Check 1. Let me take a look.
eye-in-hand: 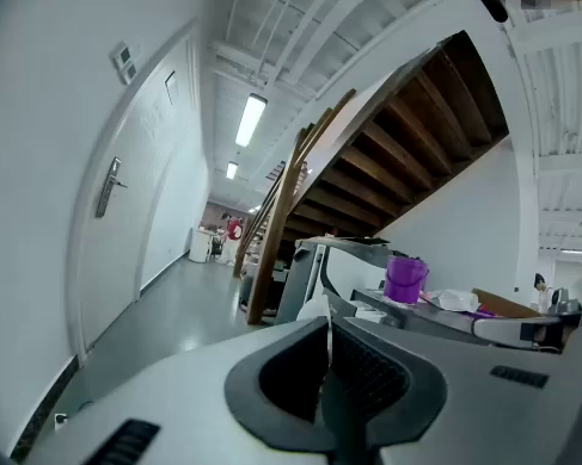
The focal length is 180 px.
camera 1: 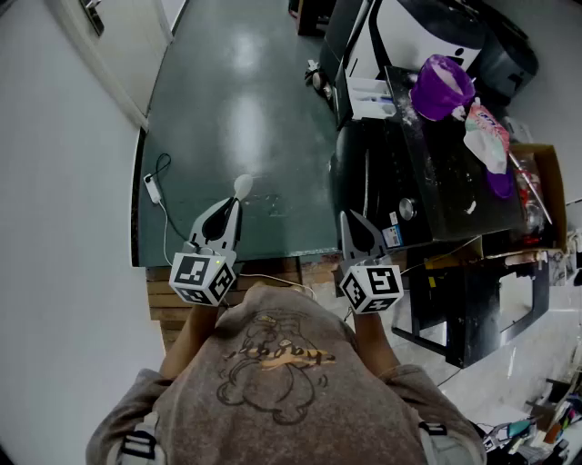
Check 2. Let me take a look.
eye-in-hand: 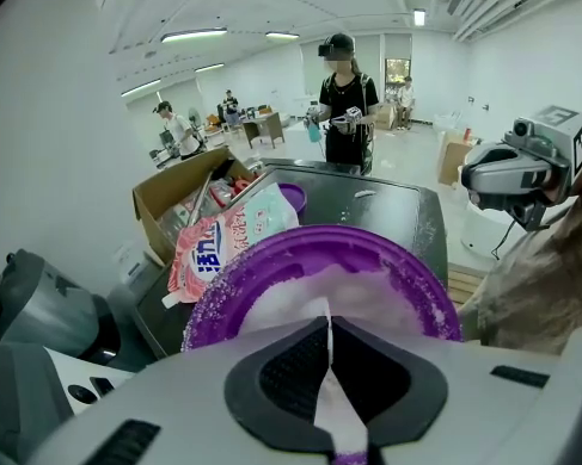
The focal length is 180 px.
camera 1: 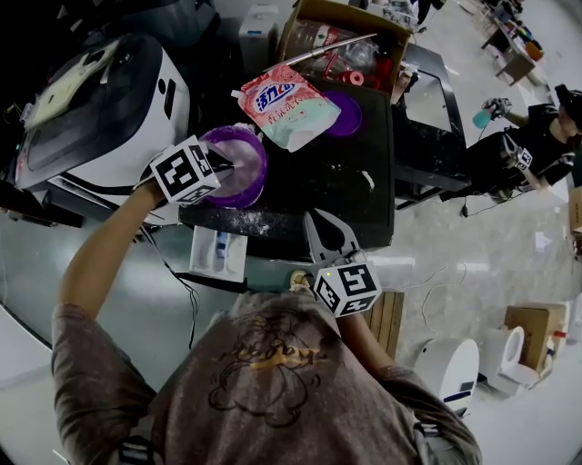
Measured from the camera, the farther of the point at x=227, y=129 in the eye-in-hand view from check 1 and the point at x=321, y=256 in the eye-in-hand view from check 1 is the point at x=227, y=129 in the eye-in-hand view from check 1.
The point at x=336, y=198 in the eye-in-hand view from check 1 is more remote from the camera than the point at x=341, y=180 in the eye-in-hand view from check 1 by 27 cm.
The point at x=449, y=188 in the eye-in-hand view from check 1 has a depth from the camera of 143 cm.
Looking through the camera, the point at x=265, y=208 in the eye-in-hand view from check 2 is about 32 cm away.
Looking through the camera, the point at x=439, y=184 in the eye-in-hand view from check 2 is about 196 cm away.
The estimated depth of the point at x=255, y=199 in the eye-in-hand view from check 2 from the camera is 34 cm.
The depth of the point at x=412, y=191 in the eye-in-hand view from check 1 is 180 cm.
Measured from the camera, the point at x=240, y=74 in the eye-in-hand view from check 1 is 151 cm away.
